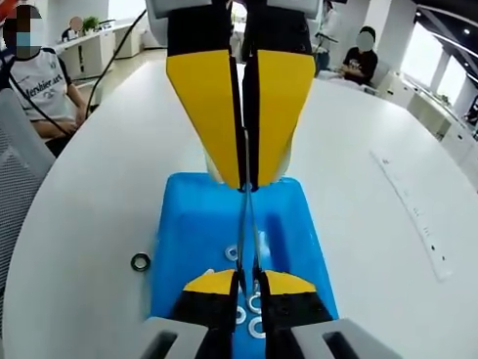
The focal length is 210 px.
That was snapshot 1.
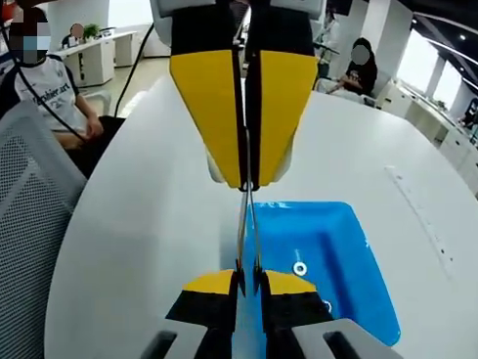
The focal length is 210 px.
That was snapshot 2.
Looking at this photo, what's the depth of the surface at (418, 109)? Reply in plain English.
From where the picture was taken, the surface at (418, 109) is about 1.948 m away.
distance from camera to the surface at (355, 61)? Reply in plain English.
Seen from the camera, the surface at (355, 61) lies at a depth of 1.680 m.
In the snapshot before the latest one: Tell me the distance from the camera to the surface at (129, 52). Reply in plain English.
The surface at (129, 52) lies at roughly 2.968 m from the camera.
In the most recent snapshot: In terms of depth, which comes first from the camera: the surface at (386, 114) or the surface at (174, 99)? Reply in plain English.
Looking at the surface at (386, 114) and the surface at (174, 99), what sits nearer the lens is the surface at (174, 99).
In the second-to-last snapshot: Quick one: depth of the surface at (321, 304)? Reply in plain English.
The surface at (321, 304) is at a depth of 0.067 m.
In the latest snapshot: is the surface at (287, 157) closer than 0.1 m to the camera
yep
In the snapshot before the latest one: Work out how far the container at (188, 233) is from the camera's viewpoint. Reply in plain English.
The camera is separated from the container at (188, 233) by 0.195 m.
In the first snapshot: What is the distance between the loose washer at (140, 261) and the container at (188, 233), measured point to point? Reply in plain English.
From the loose washer at (140, 261) to the container at (188, 233) it is 0.056 m.
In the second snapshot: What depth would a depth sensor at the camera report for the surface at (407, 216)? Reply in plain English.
The surface at (407, 216) lies at roughly 0.282 m from the camera.
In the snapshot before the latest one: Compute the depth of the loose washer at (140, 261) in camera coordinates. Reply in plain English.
The depth of the loose washer at (140, 261) is 0.167 m.
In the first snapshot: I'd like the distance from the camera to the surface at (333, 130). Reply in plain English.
The surface at (333, 130) appears at a camera distance of 0.391 m.
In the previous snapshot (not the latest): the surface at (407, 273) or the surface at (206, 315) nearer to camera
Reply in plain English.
Between the surface at (407, 273) and the surface at (206, 315), the one that comes first in depth is the surface at (206, 315).
